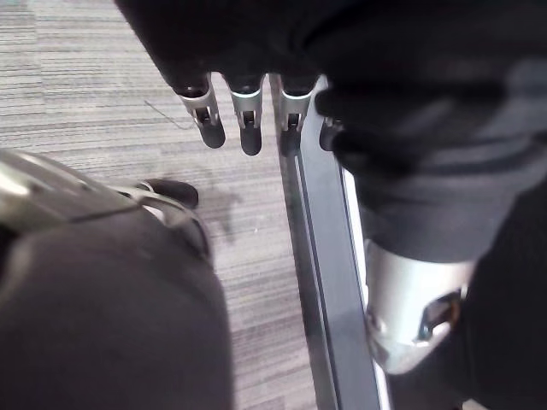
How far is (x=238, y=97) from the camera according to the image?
0.431 feet

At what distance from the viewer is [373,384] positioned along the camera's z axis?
500 mm

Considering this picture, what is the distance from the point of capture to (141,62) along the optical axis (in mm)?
551

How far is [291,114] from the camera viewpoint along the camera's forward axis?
141mm

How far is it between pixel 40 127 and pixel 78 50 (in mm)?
172

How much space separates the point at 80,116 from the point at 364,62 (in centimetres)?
64.5

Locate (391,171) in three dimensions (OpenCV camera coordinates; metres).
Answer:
(0.028, -0.011, 0.067)

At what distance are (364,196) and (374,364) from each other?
53.9cm

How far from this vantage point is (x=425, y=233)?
0.072 m

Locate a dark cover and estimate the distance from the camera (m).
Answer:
[410,102], 0.054 m

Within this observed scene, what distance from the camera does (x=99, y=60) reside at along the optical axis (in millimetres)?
531

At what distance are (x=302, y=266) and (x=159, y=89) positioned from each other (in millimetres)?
494

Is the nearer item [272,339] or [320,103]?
[320,103]

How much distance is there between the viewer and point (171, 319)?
0.122m

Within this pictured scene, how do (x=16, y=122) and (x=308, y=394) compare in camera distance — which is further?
(x=308, y=394)

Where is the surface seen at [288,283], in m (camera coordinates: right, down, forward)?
(0.018, 0.169, 0.621)

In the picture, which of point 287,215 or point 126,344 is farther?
point 287,215

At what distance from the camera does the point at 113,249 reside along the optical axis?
0.118 meters
